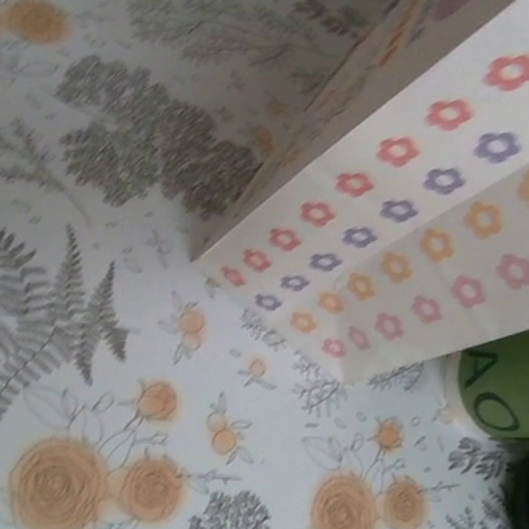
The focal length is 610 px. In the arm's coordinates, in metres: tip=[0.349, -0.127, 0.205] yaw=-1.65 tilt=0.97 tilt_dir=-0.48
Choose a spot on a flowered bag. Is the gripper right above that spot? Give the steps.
Flowered bag: pixel (515, 160)
Where the gripper would land: (35, 524)
Error right in the picture ≈ 0.115 m
Error up in the picture ≈ 0.111 m
Picture right, in the arm's axes = (cos(yaw), sin(yaw)) = (cos(-1.65), sin(-1.65)) = (-0.079, -0.997)
Picture up, in the arm's axes = (-sin(yaw), cos(yaw)) = (0.997, -0.079)
Move = error right × picture right + error up × picture up = 0.115 × (-0.079, -0.997) + 0.111 × (0.997, -0.079) = (0.102, -0.123) m
Goal = tip + move = (0.349, -0.127) + (0.102, -0.123) = (0.451, -0.250) m
Distance to move = √(0.102² + (-0.123)²) = 0.160 m
Lined up (within 0.02 m)? 0.160 ≥ 0.02, so no
